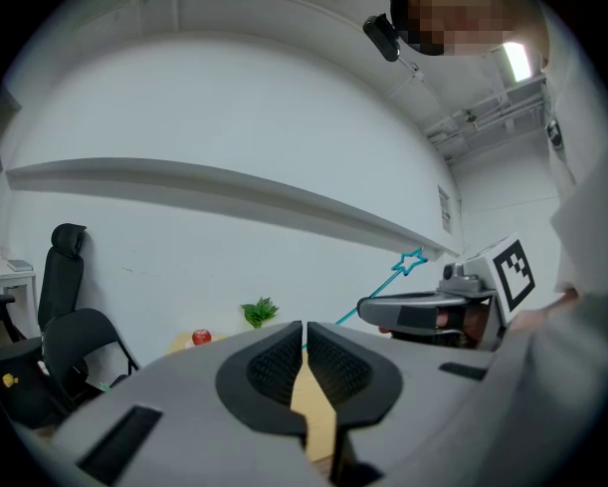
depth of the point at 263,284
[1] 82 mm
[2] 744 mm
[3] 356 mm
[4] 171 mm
[2]
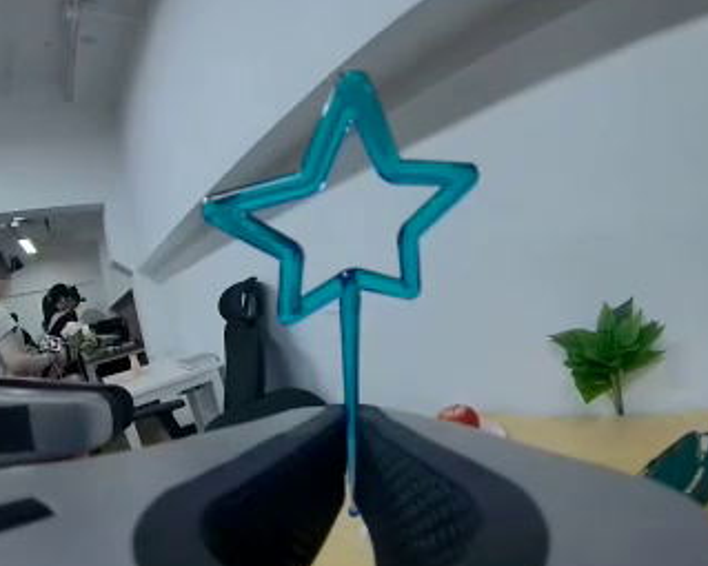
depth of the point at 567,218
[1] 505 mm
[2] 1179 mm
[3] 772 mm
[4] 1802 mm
[1]
